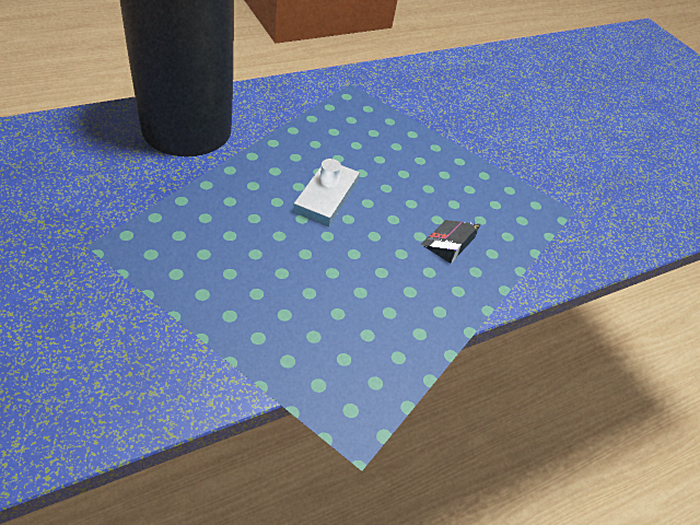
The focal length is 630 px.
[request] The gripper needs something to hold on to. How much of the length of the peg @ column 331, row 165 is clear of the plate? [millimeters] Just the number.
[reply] 29
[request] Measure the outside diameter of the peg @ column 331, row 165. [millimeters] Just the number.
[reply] 27
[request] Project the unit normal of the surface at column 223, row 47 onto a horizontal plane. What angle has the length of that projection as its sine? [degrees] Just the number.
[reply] 89
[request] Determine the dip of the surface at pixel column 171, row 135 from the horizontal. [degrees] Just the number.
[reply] 88
